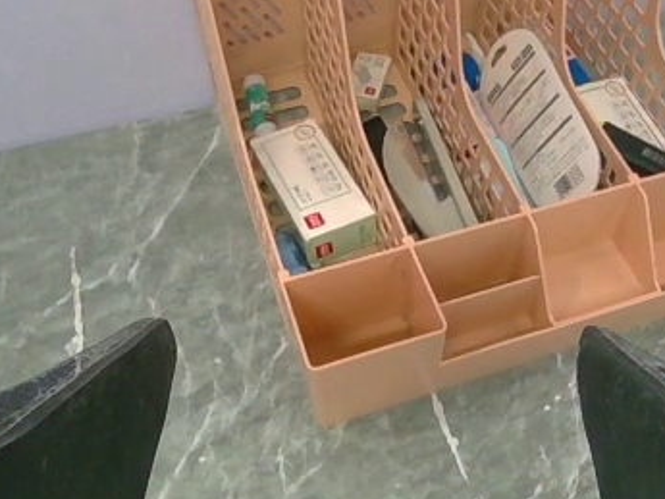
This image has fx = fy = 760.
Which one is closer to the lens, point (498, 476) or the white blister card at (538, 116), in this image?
point (498, 476)
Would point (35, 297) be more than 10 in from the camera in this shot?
yes
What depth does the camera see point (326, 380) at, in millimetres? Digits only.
438
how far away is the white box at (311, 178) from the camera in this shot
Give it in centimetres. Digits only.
55.6
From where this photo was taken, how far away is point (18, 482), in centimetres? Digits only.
8.7
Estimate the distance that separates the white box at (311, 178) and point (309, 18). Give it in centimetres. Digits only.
13.6
